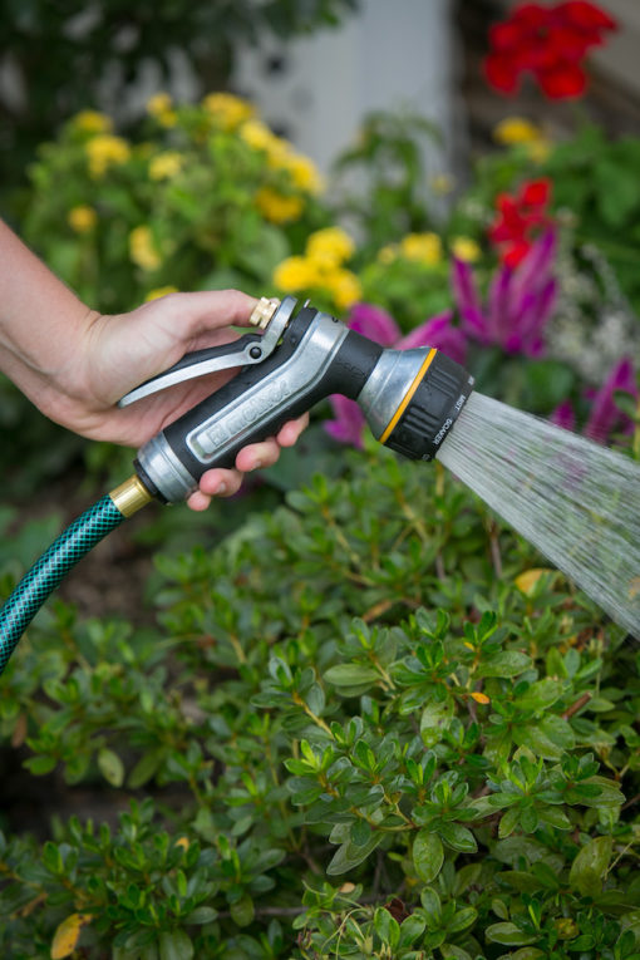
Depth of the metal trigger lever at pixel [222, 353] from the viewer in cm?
Close to 83.9 cm.
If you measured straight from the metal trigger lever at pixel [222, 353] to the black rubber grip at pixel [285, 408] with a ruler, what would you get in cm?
Best guess: 4.9 cm.
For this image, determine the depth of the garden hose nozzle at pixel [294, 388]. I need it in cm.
83.3 cm from the camera.
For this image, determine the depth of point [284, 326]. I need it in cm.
Maybe 83.1 cm.
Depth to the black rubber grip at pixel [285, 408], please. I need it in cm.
That's 83.9 cm.
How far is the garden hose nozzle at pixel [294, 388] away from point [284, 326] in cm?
~3.6 cm
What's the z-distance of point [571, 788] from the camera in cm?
That's 75.6 cm.
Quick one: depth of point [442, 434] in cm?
Around 82.3 cm.
